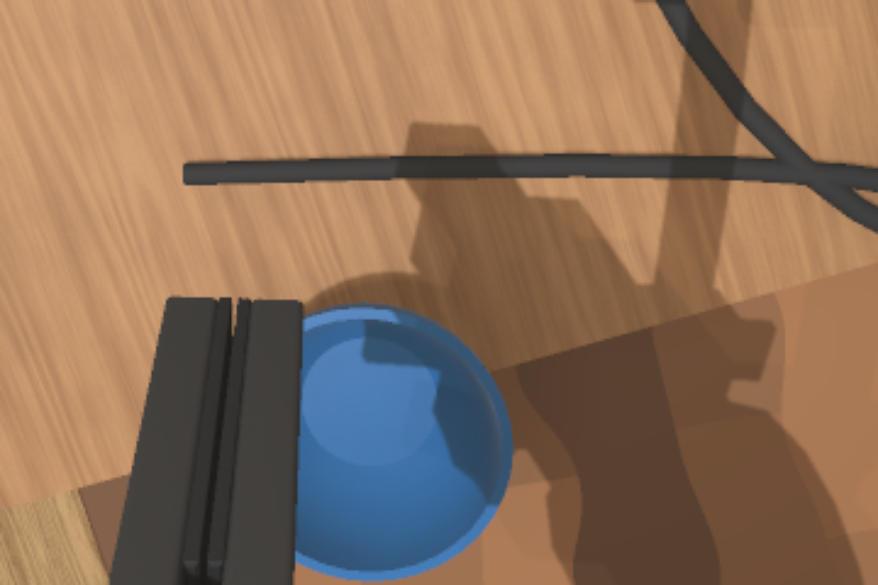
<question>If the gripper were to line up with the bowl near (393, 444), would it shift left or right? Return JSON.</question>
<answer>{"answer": "right"}</answer>
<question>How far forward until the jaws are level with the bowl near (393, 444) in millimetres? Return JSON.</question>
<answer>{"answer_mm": 88}</answer>
